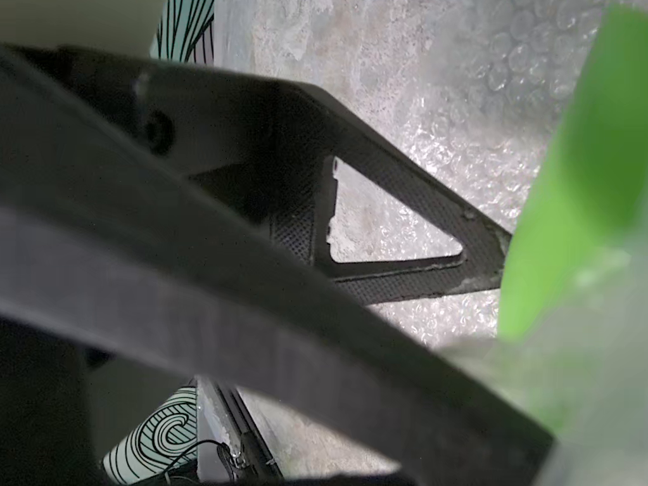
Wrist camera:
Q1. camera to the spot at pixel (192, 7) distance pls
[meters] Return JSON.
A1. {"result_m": 0.504}

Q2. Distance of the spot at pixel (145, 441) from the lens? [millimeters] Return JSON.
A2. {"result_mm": 699}

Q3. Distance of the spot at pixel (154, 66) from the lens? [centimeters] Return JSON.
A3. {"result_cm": 9.3}

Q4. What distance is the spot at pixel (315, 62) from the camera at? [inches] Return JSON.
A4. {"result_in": 11.6}

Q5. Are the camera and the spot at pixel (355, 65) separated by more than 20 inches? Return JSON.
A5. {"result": false}

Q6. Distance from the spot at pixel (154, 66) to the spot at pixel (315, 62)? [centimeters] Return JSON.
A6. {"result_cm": 21.8}

